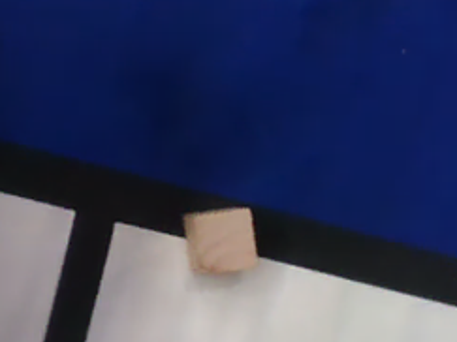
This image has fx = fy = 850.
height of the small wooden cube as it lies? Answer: 2.6 centimetres
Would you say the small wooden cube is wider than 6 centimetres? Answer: no
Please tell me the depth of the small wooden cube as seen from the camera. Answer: 41.7 centimetres
